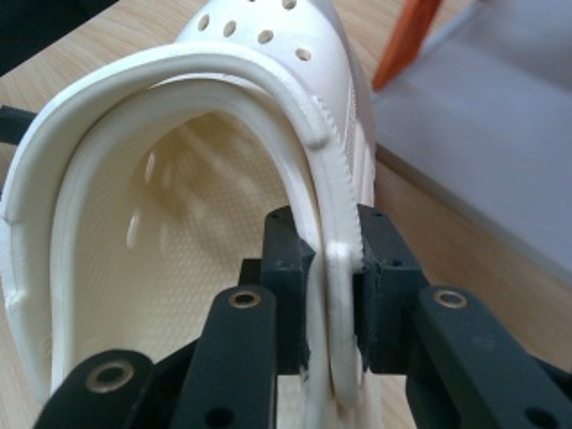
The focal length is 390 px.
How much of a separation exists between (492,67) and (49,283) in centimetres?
26.0

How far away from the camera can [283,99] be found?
79 millimetres

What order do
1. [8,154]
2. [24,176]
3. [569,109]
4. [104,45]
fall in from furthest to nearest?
[104,45]
[8,154]
[569,109]
[24,176]

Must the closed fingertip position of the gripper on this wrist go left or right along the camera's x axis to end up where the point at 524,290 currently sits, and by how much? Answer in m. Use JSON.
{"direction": "right", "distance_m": 0.104}

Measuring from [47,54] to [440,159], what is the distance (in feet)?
1.163

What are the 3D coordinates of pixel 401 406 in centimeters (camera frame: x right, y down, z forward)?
(4.8, 8.0, 16.1)

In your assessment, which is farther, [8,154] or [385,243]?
[8,154]

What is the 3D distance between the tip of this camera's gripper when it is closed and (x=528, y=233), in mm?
134

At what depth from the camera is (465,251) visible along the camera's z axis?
0.197 m

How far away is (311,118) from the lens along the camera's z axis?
3.10 inches

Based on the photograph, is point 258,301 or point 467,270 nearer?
point 258,301

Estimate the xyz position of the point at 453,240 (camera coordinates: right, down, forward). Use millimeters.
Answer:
(87, 14, 201)

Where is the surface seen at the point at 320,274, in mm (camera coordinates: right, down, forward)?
(8, 13, 84)

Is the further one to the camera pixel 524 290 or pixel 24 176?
pixel 524 290

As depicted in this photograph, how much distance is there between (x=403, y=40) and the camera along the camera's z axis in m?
0.221

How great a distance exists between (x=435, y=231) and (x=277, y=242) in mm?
144

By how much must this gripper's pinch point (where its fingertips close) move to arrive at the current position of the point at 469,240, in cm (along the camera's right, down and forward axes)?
(8.5, 0.7, 8.7)

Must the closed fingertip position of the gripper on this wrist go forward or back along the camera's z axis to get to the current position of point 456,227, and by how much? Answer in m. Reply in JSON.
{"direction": "forward", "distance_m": 0.091}

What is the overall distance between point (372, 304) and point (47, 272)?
89 mm

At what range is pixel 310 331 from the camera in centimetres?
8.5

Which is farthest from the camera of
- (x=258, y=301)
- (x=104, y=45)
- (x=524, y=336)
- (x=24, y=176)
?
(x=104, y=45)

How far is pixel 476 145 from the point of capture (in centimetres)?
21.8

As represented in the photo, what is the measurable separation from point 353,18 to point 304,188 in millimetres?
260

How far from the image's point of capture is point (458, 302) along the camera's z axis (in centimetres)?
6.9

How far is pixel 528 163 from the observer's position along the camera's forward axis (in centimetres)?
20.7

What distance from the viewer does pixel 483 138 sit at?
0.718 feet

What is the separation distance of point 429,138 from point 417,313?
0.177 meters
